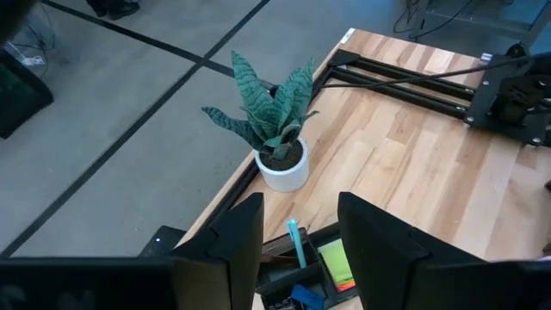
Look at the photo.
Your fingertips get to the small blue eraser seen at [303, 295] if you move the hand 2.9 cm right, 28.9 cm down and 23.1 cm forward.
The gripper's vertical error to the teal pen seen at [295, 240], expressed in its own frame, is 19.1 cm down.
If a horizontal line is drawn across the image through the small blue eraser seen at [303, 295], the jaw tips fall above it.
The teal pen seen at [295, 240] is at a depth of 39.6 cm.
